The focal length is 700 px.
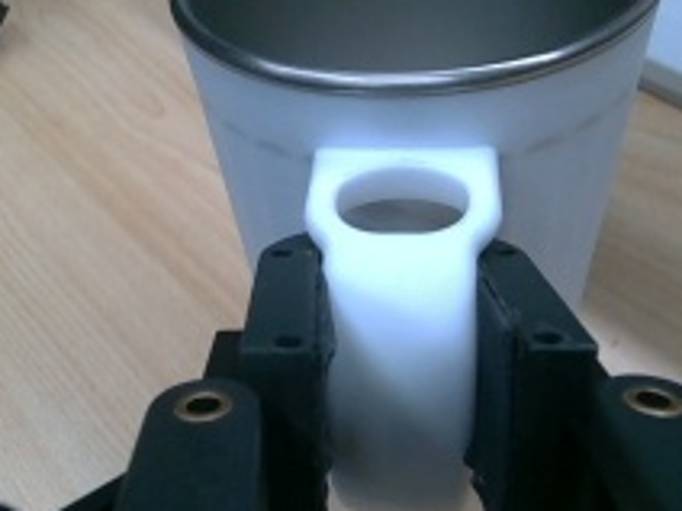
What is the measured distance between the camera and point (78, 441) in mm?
203

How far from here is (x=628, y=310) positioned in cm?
21.5

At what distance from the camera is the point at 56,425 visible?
8.15 inches

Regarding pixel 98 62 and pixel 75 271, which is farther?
pixel 98 62

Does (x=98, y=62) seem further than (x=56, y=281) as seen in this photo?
Yes

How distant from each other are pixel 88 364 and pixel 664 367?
173 mm

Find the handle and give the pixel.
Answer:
(400,319)

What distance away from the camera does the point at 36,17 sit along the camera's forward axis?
12.98 inches

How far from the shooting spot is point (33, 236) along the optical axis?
0.250 metres

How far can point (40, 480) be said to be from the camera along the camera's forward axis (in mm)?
197

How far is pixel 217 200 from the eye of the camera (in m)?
0.253

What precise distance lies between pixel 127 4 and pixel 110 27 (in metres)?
0.017

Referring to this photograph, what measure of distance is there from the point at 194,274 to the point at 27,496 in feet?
0.270

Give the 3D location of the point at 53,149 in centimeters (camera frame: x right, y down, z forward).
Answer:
(-11.5, -4.2, 27.5)

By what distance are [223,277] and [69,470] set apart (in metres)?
0.075

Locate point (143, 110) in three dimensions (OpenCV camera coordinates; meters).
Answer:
(-0.081, -0.060, 0.284)

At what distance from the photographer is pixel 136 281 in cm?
23.5
